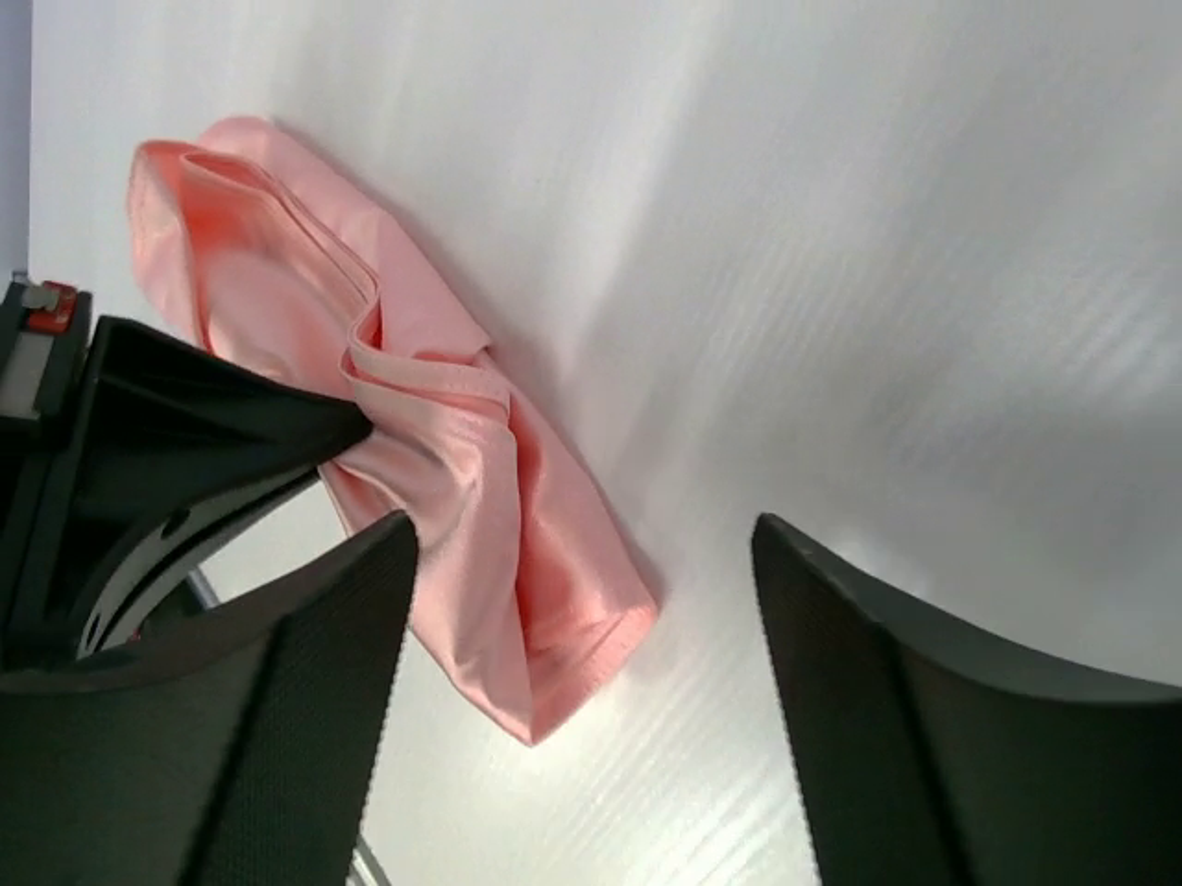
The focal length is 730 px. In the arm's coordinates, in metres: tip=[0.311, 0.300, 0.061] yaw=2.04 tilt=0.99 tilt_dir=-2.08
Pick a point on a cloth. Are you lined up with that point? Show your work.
Cloth: at (265, 257)
Going straight down, the gripper lands at: (701, 498)
Error right in the image ≈ -0.169 m
Error up in the image ≈ 0.072 m
Image right, in the arm's axes = (cos(yaw), sin(yaw)) = (cos(2.04), sin(2.04)) = (-0.452, 0.892)
Image up, in the arm's axes = (-sin(yaw), cos(yaw)) = (-0.892, -0.452)
Move = error right × image right + error up × image up = -0.169 × (-0.452, 0.892) + 0.072 × (-0.892, -0.452) = (0.012, -0.183) m
Target = tip + move = (0.311, 0.300) + (0.012, -0.183) = (0.323, 0.117) m
Length of the move = √(0.012² + (-0.183)²) = 0.183 m
Lined up (within 0.02 m)? 0.183 ≥ 0.02, so no
